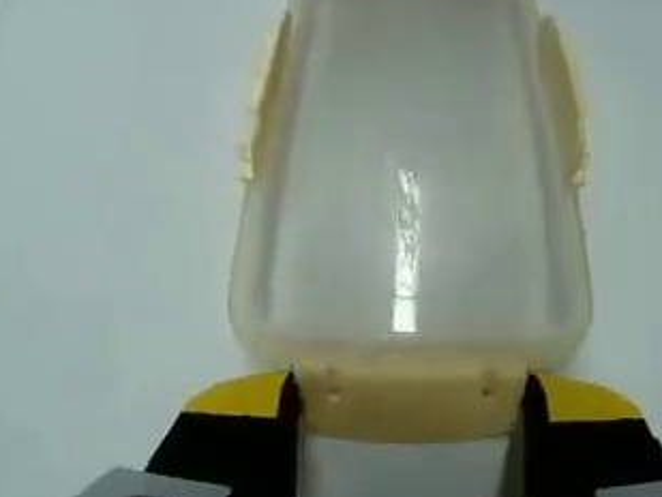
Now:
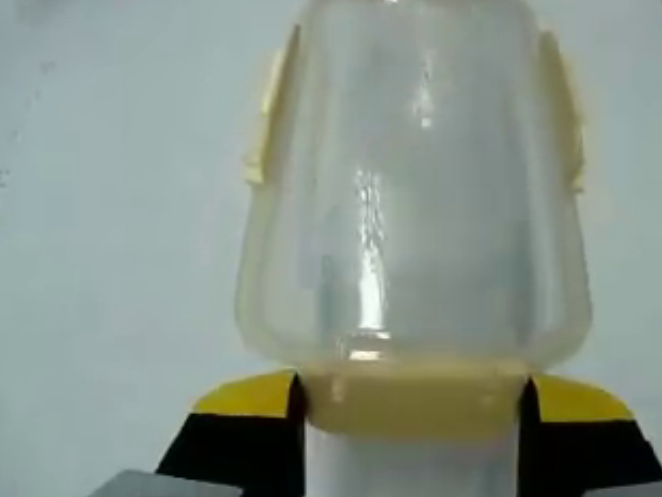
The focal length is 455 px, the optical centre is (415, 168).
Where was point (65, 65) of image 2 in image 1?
out of view
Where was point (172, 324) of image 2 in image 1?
out of view
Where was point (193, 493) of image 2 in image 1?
on the gripper
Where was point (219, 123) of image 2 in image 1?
out of view
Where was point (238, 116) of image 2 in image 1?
out of view
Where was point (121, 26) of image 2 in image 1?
out of view
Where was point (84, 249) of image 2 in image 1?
out of view
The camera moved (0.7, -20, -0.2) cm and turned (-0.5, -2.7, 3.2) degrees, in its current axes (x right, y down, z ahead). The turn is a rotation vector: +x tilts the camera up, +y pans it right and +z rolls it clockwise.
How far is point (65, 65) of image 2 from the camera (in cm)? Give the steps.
Same point in image 1: out of view, so can't triangulate
Depth by eye ~ 34.7 cm
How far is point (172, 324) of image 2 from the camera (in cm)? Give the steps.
Same point in image 1: out of view, so can't triangulate
Depth by eye ~ 22.6 cm
